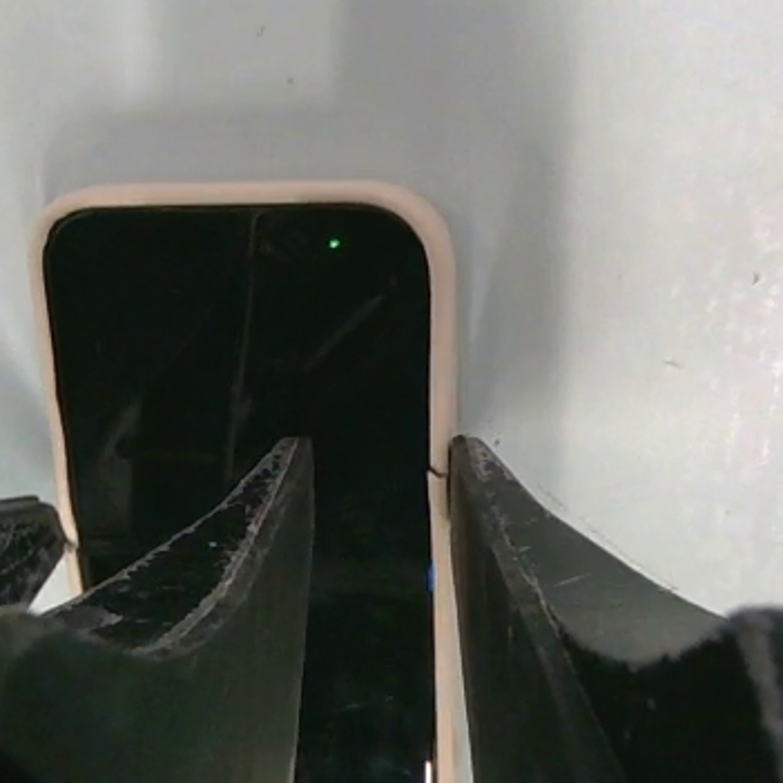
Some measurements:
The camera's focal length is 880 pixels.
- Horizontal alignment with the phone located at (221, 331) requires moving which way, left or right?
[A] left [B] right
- A
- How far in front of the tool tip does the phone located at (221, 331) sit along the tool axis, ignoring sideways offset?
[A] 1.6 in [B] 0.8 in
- B
